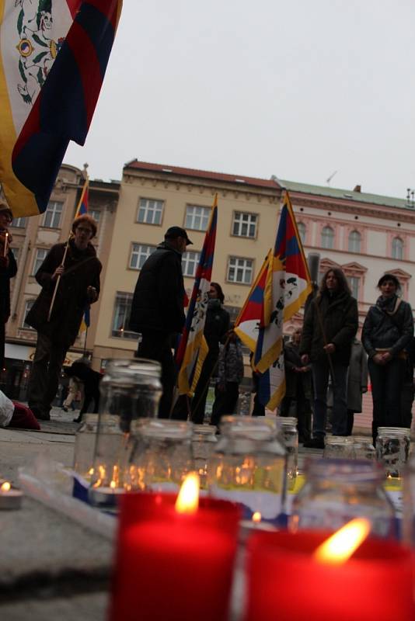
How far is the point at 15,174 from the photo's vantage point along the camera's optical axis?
267cm

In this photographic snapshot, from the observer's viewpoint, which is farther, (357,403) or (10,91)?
(357,403)

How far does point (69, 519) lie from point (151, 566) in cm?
49

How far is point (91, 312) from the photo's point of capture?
2380cm

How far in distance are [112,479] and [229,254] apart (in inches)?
975

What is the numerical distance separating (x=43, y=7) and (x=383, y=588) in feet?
11.7

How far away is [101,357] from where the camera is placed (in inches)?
923

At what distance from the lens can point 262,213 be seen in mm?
26188

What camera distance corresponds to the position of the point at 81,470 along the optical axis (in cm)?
143

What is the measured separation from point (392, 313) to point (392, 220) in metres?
24.0

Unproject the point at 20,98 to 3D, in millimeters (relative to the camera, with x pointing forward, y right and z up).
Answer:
(2934, -993, 1129)

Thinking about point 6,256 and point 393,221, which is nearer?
point 6,256

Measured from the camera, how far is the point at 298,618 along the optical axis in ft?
1.24

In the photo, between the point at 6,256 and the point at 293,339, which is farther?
the point at 293,339

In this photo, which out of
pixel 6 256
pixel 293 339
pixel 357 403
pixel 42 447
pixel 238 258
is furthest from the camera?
pixel 238 258

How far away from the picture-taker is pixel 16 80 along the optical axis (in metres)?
2.97

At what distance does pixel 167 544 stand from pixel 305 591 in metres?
0.11

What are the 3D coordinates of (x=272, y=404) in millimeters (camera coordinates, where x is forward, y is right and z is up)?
(5121, 602, -868)

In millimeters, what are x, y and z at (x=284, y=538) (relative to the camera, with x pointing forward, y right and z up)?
(460, 64, -190)

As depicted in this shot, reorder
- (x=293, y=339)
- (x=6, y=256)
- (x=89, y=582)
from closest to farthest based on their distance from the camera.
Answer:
(x=89, y=582), (x=6, y=256), (x=293, y=339)

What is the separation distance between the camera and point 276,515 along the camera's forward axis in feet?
3.35

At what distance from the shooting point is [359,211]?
88.9 feet

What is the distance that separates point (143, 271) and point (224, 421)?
12.7 ft
